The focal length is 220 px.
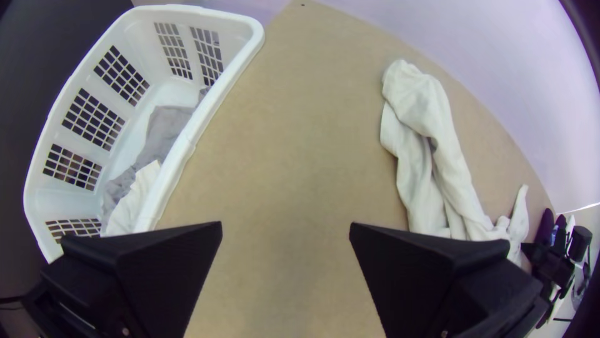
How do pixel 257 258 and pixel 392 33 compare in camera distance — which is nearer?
pixel 257 258

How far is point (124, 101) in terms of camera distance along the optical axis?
45.2 cm

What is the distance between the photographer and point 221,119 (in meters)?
0.260

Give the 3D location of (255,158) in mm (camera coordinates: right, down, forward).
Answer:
(-35, -17, 253)

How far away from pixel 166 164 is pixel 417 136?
32.4 centimetres

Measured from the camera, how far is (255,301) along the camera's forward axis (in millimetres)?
218

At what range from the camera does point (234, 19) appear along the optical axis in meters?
0.288

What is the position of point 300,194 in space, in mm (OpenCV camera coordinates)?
(18, 24, 247)

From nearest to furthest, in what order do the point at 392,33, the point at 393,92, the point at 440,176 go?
the point at 440,176, the point at 393,92, the point at 392,33

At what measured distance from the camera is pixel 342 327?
0.214 meters

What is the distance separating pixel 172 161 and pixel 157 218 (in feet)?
0.235

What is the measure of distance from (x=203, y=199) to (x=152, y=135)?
381mm

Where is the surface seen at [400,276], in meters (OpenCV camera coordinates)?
(0.041, 0.037, 0.063)

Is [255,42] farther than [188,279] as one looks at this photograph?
Yes

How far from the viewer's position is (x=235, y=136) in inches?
10.12

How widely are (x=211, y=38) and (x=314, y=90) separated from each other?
0.245 metres

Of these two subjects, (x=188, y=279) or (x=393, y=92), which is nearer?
(x=188, y=279)

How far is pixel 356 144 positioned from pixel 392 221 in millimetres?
110

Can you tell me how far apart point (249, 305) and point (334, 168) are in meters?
0.193

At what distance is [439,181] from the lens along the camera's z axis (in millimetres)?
230

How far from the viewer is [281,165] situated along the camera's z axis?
253mm

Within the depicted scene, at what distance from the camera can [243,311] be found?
21.4 cm

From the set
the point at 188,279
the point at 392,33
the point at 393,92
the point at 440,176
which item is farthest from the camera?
the point at 392,33
